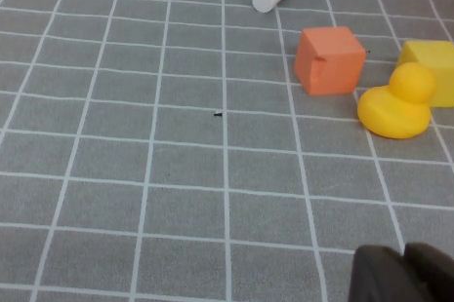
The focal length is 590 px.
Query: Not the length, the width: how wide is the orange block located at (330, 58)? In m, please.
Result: 0.052 metres
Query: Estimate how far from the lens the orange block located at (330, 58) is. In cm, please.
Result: 42.2 centimetres
